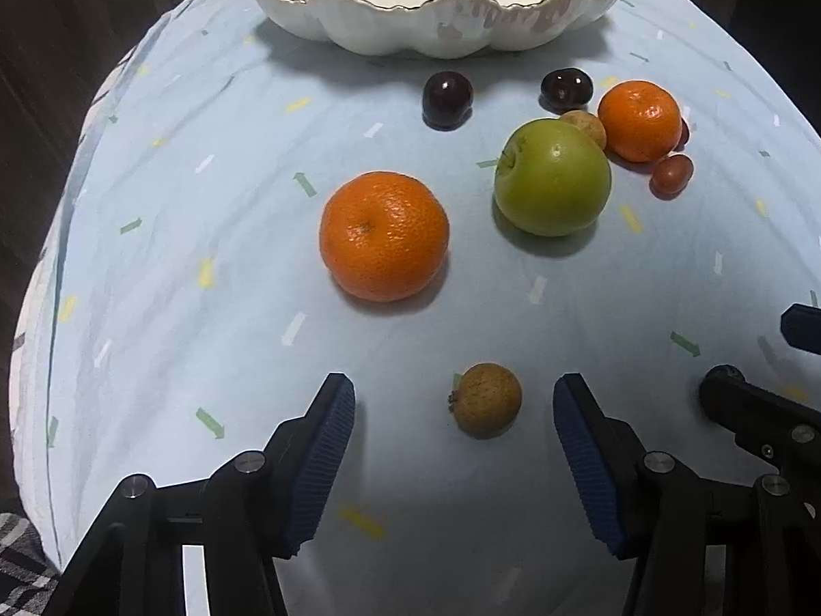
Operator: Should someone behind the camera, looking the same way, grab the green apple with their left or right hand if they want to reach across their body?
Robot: left
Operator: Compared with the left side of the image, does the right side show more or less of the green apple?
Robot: more
